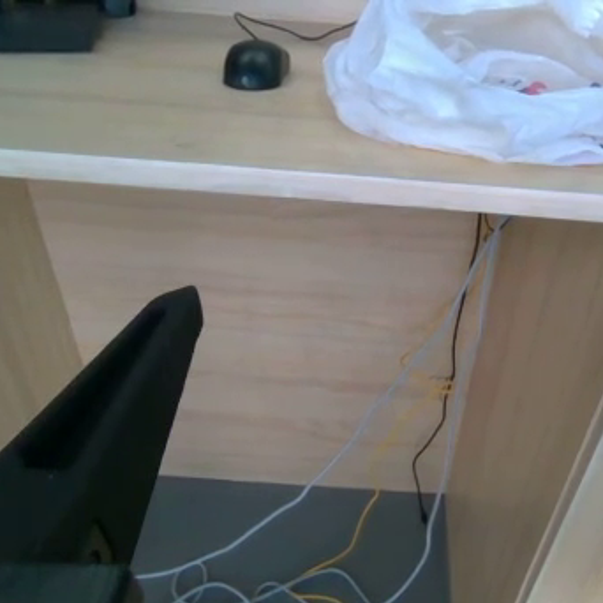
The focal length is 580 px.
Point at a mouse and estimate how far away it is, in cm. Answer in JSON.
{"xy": [256, 64], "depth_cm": 52.1}
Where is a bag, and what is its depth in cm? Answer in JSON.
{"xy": [598, 108], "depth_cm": 37.9}
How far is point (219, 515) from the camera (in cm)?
127.2
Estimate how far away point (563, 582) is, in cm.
66.3
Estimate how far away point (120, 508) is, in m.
0.09
